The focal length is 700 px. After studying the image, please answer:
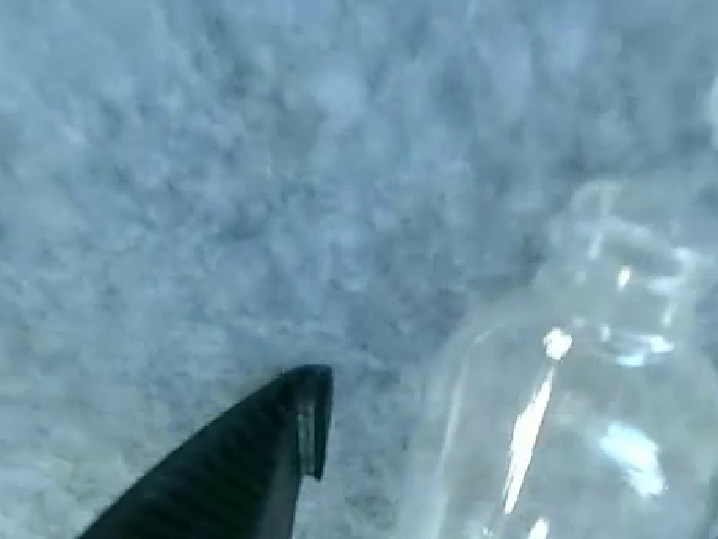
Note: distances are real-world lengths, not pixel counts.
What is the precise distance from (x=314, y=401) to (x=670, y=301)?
0.191ft

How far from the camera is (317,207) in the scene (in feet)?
0.344

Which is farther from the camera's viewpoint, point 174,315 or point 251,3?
point 174,315

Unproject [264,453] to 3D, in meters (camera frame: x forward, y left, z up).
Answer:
(0.101, 0.013, -0.026)

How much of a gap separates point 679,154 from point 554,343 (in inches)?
1.36

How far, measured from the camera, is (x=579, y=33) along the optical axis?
0.293 feet

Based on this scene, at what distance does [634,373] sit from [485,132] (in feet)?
0.156

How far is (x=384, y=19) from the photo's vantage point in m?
0.090

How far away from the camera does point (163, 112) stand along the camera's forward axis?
0.099 m

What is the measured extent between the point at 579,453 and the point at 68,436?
3.55 inches

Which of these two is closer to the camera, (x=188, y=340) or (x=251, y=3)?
(x=251, y=3)

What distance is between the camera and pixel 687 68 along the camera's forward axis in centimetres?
9.0

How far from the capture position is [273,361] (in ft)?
0.392

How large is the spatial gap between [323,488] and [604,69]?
8.8 cm

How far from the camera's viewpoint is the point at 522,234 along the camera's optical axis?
0.342 ft

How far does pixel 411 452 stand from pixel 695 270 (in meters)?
0.057

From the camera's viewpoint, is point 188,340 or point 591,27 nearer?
point 591,27

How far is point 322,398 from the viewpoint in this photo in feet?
0.387

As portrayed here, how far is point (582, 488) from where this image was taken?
122 mm

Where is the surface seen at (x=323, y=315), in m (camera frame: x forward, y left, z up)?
(0.114, 0.006, -0.007)

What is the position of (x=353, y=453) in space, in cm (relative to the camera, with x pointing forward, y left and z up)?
(12.9, 0.1, -3.3)
